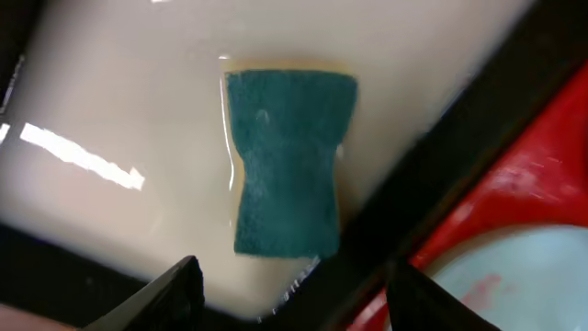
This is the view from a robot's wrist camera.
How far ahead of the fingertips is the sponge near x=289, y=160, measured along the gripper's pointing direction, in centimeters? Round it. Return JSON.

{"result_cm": 5}

